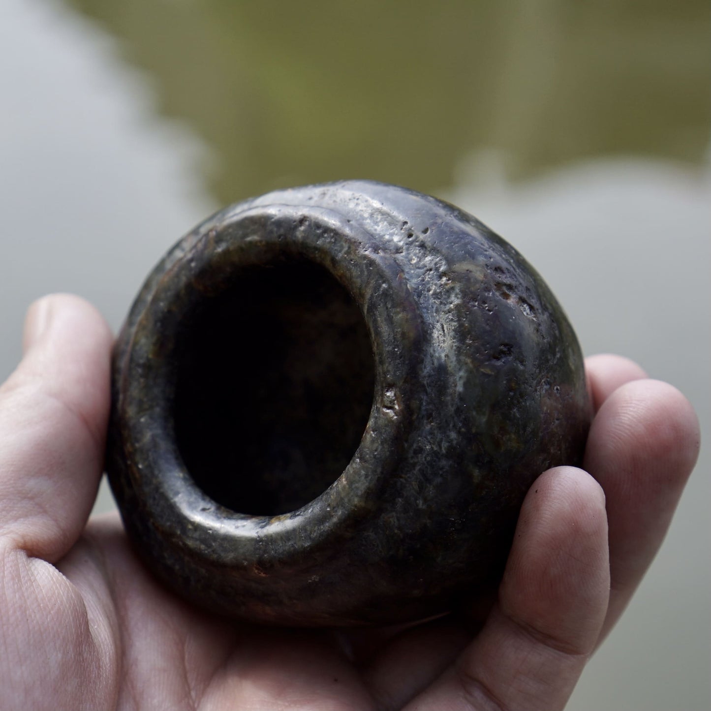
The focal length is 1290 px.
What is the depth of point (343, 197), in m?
0.195
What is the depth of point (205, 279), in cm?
20.3
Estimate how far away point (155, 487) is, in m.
0.200
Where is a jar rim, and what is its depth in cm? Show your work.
Location: (155, 399)
Endpoints: (220, 565), (311, 206)
Span in pixels = sqrt((311 - 220)**2 + (565 - 206)**2) = 370 px
Actual span ~ 5.6 cm
Depth = focal length * actual span / span in pixels = 1290 * 5.6 / 370 = 19.5 cm
